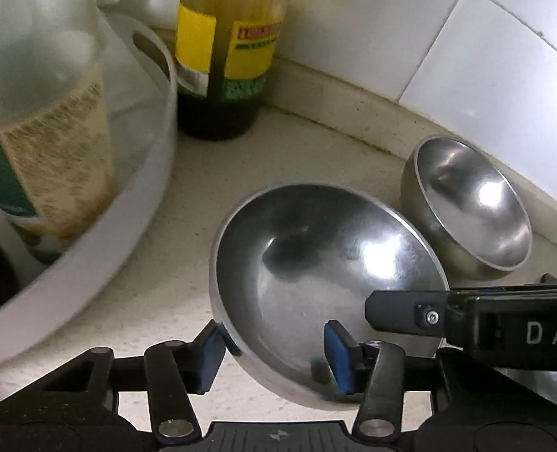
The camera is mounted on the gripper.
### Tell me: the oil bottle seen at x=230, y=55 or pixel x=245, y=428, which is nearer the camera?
pixel x=245, y=428

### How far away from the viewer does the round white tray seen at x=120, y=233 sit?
about 14.4 cm

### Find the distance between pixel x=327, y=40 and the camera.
about 22.8 cm

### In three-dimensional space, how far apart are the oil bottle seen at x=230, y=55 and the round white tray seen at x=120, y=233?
about 11.8 cm

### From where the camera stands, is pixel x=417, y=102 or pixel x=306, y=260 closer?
pixel x=306, y=260

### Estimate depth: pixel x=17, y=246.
about 16.1 cm

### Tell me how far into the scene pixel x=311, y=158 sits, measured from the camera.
about 26.2 cm

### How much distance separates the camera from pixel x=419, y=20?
about 19.7 cm

